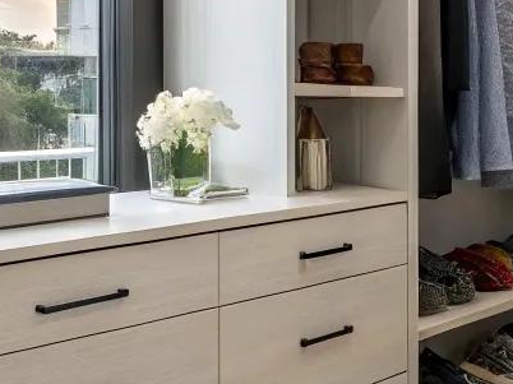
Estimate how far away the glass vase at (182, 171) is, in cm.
187.3
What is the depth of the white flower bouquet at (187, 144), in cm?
183.7
